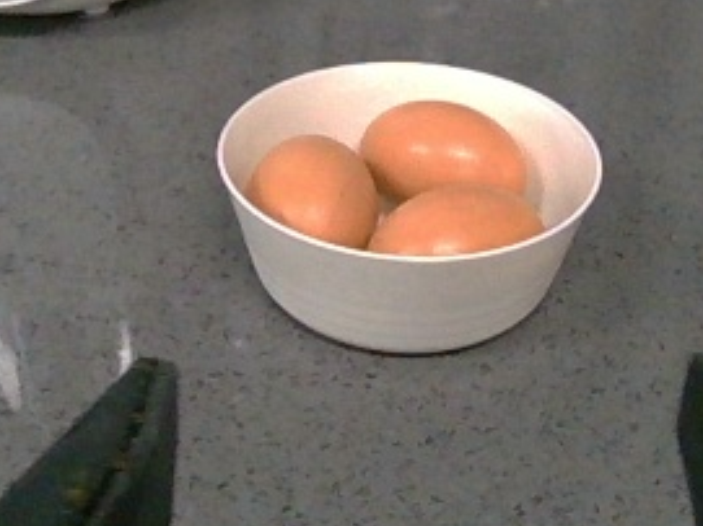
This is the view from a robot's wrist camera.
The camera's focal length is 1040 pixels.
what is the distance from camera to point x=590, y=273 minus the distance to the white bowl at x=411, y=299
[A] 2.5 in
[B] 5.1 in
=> A
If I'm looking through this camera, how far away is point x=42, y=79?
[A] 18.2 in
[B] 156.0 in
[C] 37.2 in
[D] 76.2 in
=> A
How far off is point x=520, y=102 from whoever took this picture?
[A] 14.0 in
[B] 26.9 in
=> A
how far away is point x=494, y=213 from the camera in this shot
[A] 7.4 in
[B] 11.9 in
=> B
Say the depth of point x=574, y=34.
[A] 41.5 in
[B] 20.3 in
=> B
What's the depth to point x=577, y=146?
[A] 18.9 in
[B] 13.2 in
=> B
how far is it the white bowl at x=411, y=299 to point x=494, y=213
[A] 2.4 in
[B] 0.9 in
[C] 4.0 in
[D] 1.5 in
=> D
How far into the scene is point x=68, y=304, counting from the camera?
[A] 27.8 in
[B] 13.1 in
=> B
